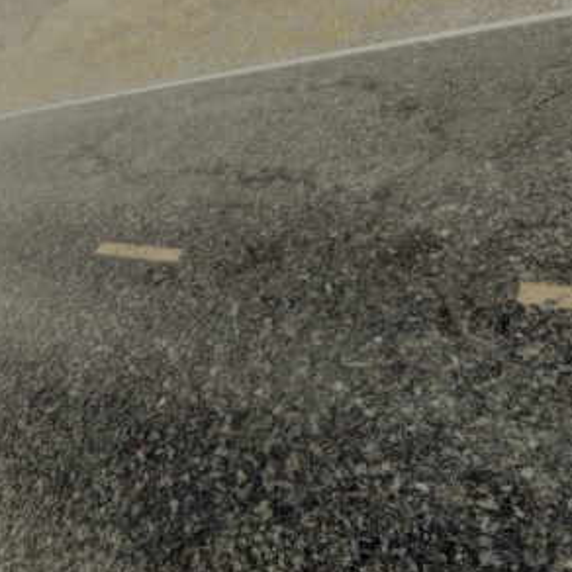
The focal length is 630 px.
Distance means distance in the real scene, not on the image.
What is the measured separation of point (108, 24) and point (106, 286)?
9.63 metres

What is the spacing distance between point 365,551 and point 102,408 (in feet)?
9.18

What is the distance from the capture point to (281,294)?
575cm

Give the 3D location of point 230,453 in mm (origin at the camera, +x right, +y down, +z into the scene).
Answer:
(-453, 1194, 5042)

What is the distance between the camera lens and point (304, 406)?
497 centimetres

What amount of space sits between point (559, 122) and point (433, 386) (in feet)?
8.65

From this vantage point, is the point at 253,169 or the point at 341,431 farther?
the point at 253,169

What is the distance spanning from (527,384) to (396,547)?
1260 mm

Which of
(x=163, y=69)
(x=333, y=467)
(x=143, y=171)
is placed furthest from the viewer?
(x=163, y=69)

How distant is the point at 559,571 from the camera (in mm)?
3734

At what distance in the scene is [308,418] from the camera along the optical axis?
16.1 ft

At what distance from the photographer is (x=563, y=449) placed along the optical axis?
4028 millimetres

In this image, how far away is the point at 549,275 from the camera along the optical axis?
468 centimetres

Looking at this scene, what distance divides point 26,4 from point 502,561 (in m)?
22.0

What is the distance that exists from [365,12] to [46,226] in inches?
223

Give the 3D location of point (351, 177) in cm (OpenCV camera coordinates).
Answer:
(64, -113, 630)

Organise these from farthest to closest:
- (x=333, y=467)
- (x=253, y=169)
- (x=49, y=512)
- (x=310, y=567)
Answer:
(x=253, y=169)
(x=49, y=512)
(x=333, y=467)
(x=310, y=567)

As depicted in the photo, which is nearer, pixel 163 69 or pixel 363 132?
pixel 363 132

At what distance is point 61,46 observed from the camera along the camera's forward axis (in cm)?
1559

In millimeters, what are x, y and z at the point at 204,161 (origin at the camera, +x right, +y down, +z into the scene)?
(-1055, -1621, 7836)

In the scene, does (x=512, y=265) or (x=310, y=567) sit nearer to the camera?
(x=310, y=567)

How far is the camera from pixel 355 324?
519 centimetres

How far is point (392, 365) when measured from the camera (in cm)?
483
